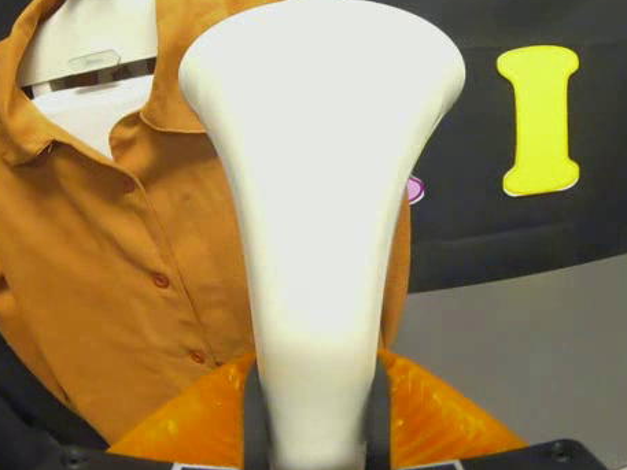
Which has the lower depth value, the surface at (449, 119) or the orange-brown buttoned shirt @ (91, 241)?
The orange-brown buttoned shirt @ (91, 241)
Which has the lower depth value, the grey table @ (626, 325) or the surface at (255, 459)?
The surface at (255, 459)
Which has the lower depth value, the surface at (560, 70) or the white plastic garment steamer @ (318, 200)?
The white plastic garment steamer @ (318, 200)
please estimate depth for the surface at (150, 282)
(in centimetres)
36.1 centimetres
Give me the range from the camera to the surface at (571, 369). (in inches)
13.6 inches
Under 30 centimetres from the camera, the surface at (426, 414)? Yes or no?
Yes
